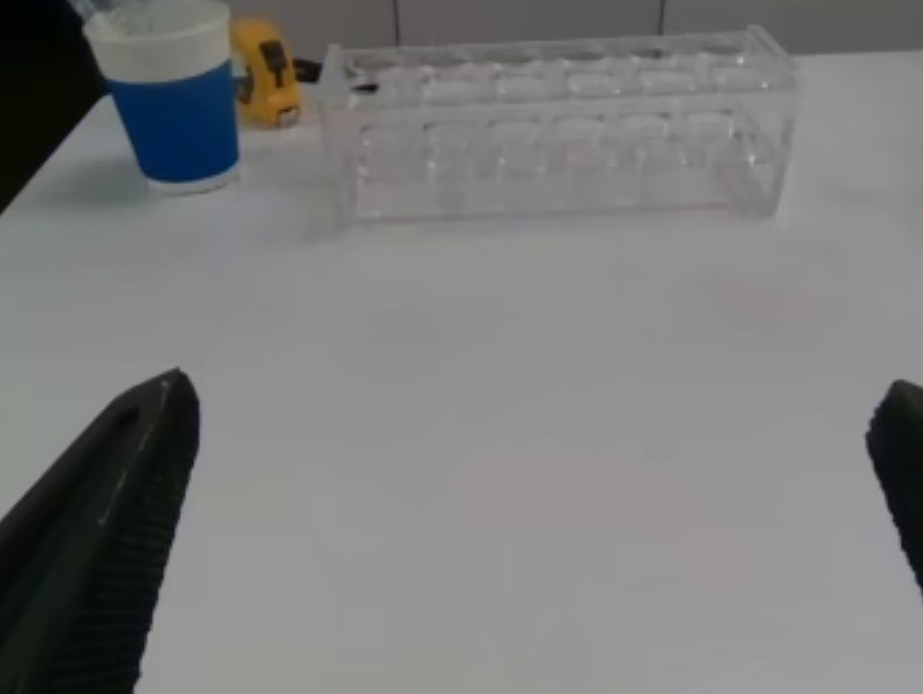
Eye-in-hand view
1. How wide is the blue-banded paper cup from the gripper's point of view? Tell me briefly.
The blue-banded paper cup has a width of 6.1 centimeters.
